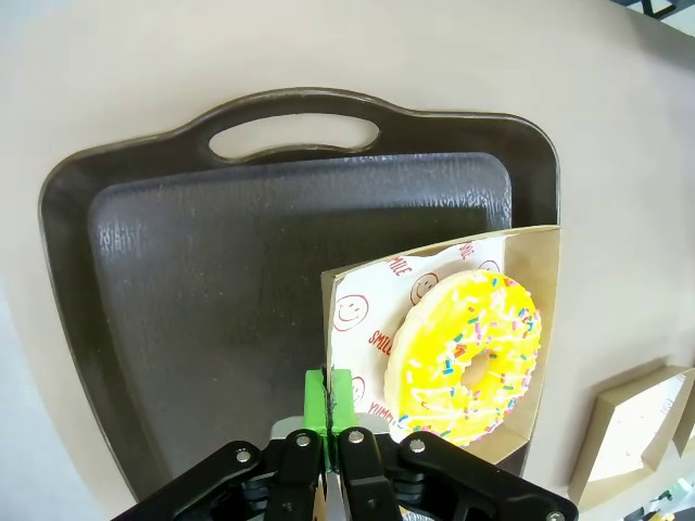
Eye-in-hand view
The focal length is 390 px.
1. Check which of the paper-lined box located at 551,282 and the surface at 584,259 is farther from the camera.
surface at 584,259
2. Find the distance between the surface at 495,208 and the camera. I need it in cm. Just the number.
22.4
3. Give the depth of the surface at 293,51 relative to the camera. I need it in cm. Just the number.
19.1
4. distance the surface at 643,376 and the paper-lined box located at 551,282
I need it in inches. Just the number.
9.0
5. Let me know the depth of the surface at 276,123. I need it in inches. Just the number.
7.7
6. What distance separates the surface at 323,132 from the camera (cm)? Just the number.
20.1
